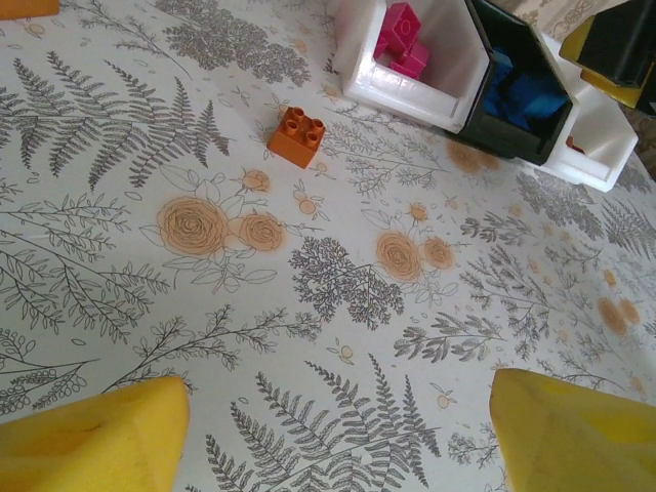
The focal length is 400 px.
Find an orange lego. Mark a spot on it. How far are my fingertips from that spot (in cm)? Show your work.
Where the fingertips would meet: at (339, 392), depth ≈ 9.4 cm
Orange lego: at (297, 137), depth ≈ 28.0 cm
Forward = object depth - fingertip depth = 28.0 - 9.4 = 18.6 cm
Right of the fingertips ≈ -2.5 cm
Down from the fingertips ≈ -11.1 cm
Total distance = sqrt(forward^2 + right^2 + down^2) = sqrt(18.6^2 + (-2.5)^2 + (-11.1)^2) = 21.8 cm
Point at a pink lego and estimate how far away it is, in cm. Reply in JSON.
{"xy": [402, 26], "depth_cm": 38.9}
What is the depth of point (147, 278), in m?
0.20
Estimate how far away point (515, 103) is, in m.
0.46
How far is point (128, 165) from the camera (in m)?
0.23
